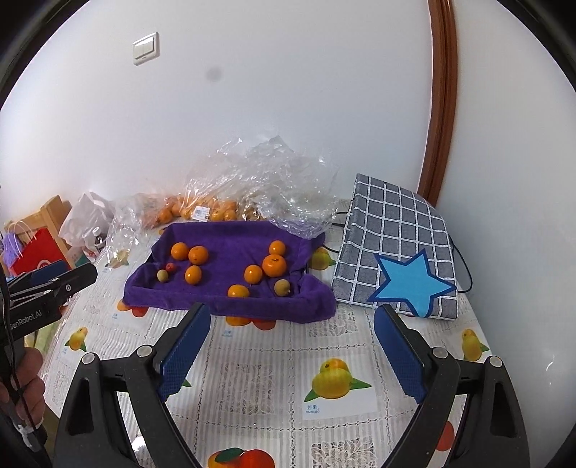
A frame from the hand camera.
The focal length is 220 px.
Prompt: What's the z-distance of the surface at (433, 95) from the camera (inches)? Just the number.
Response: 16

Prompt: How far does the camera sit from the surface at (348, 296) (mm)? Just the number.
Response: 341

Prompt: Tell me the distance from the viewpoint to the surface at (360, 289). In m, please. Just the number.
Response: 0.35

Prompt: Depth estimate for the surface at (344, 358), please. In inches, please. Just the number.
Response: 11

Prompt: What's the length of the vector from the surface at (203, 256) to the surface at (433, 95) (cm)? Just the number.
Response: 71

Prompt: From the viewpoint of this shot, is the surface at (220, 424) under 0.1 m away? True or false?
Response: False

